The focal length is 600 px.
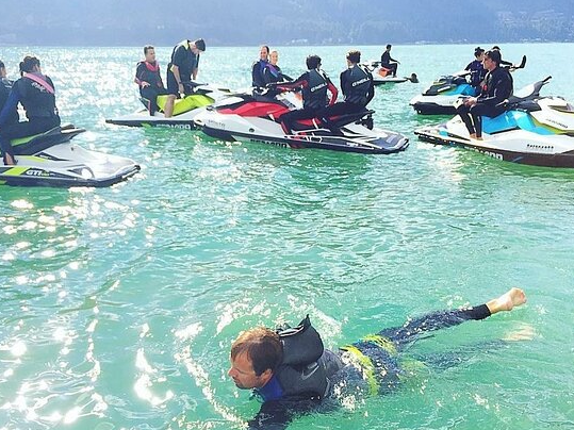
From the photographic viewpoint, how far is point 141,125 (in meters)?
15.7

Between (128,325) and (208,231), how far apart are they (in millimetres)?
2589

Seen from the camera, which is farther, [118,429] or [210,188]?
[210,188]

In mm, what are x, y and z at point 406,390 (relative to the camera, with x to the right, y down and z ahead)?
(884, 1299, 4429)

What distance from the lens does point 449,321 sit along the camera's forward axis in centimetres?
502

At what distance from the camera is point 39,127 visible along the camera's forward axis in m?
9.69

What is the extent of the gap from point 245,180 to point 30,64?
3.87 metres

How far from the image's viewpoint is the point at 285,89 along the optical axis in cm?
1258

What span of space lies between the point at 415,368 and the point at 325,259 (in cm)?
249

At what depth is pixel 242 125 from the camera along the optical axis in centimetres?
1337

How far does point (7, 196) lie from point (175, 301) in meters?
4.80

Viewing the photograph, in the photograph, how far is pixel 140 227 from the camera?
794 cm

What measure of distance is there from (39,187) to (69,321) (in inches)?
191

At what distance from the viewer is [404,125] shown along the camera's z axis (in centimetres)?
1701

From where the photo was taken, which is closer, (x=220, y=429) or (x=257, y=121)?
(x=220, y=429)

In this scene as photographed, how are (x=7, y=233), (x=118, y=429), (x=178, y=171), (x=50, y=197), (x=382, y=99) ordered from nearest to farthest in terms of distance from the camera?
1. (x=118, y=429)
2. (x=7, y=233)
3. (x=50, y=197)
4. (x=178, y=171)
5. (x=382, y=99)

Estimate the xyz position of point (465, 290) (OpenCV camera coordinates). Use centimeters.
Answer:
(185, 78, 619)

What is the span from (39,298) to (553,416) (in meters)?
4.69

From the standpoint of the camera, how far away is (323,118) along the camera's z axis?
502 inches

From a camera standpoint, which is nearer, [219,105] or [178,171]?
[178,171]

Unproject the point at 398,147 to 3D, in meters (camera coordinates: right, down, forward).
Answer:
(2.37, -1.43, 12.65)

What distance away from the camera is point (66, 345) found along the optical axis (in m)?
5.05

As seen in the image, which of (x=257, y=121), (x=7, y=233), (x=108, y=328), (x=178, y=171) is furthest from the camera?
(x=257, y=121)
